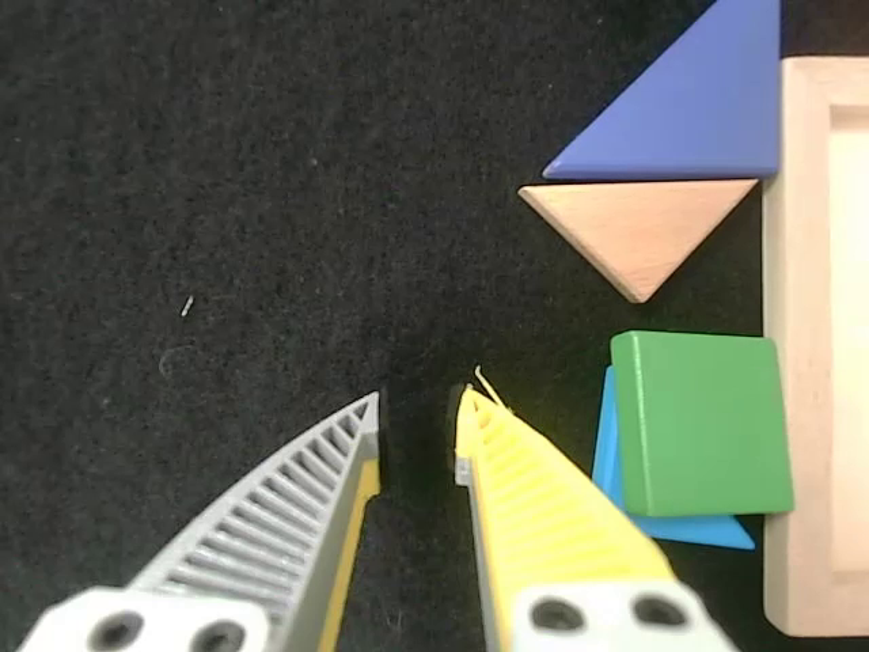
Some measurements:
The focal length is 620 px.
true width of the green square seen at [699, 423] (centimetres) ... 3
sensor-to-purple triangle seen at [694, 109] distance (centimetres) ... 13
